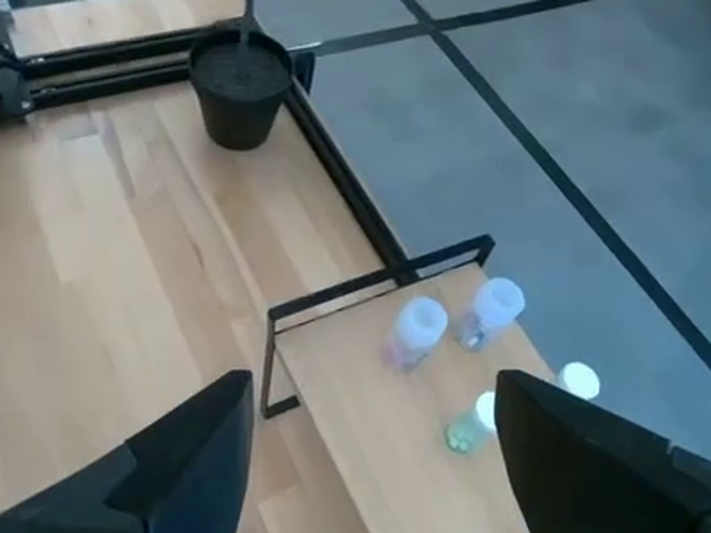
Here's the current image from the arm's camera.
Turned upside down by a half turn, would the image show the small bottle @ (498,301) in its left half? Yes
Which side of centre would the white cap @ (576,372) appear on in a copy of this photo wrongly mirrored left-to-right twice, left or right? Right
